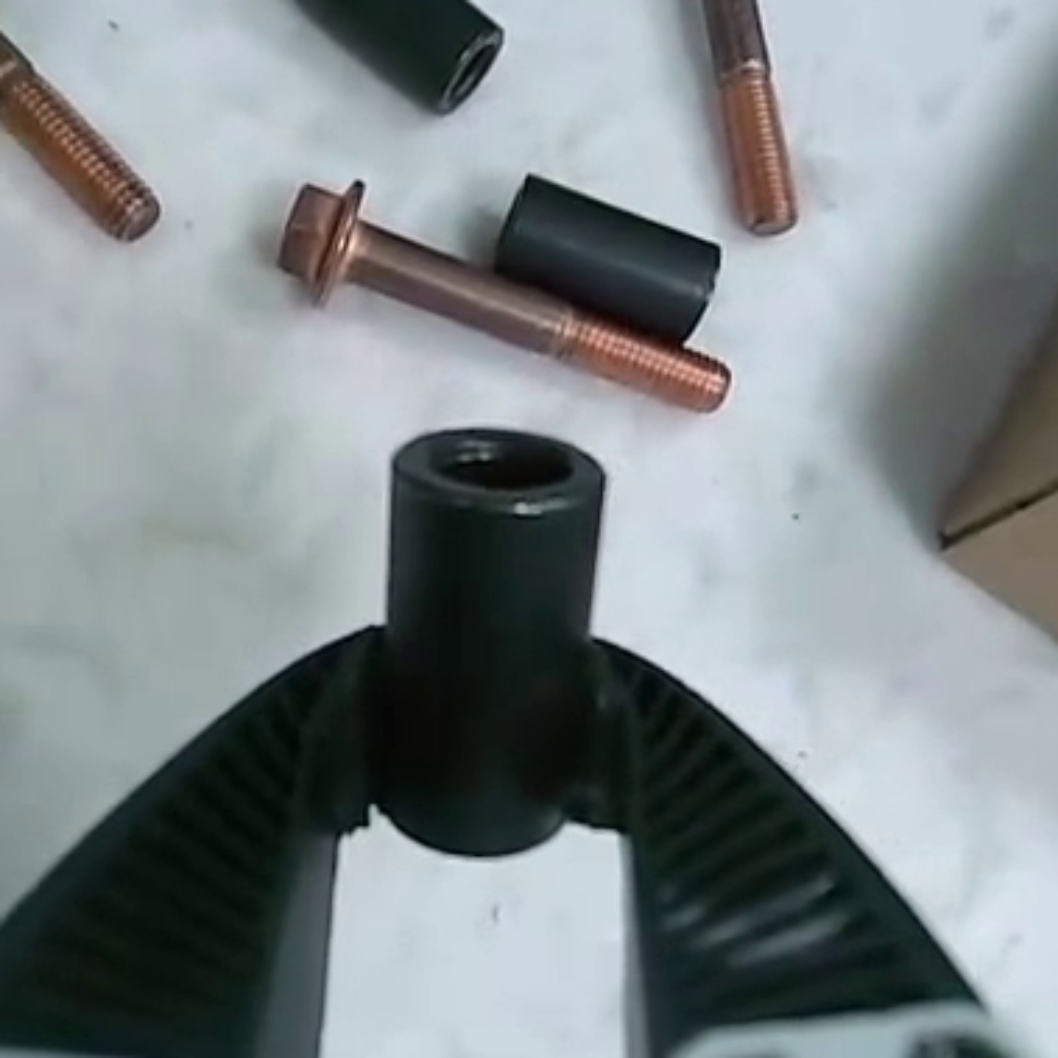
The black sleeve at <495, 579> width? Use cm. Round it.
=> 2 centimeters.
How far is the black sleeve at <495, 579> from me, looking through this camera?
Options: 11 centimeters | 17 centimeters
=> 11 centimeters
